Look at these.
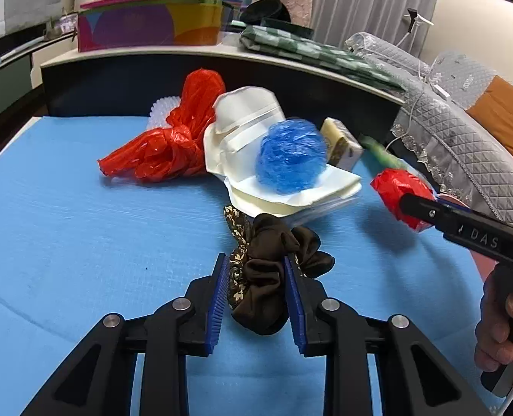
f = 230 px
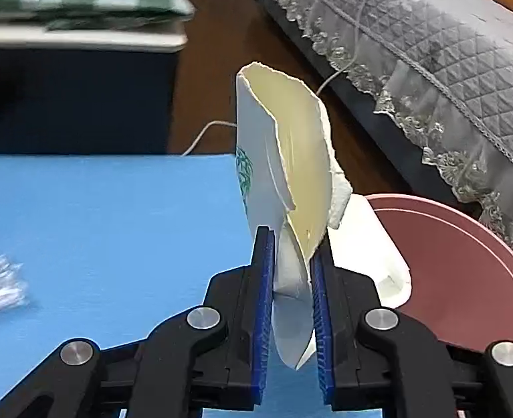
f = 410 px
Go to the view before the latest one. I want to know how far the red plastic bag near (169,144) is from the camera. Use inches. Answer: 7.4 inches
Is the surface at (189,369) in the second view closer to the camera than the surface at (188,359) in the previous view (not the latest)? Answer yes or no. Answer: yes
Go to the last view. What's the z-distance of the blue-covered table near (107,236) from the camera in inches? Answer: 10.5 inches
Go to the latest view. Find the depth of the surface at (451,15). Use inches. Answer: 25.6 inches
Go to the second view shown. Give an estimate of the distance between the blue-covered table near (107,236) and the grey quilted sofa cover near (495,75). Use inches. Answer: 24.3 inches
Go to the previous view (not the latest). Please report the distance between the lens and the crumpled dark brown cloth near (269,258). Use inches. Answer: 4.9 inches
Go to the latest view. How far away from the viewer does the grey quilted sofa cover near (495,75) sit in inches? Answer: 22.2 inches
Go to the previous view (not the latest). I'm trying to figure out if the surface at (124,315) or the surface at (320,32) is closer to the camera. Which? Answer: the surface at (124,315)
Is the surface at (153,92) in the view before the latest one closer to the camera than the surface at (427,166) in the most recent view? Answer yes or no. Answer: yes
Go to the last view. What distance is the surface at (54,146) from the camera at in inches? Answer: 11.7 inches
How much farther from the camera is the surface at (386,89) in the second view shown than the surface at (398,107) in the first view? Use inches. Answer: 20.5 inches
